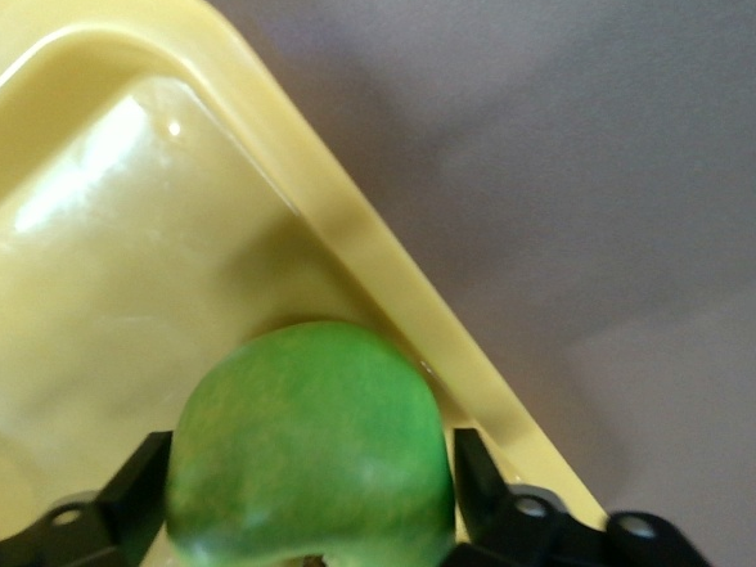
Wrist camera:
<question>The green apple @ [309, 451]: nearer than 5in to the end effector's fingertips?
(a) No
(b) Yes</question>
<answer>b</answer>
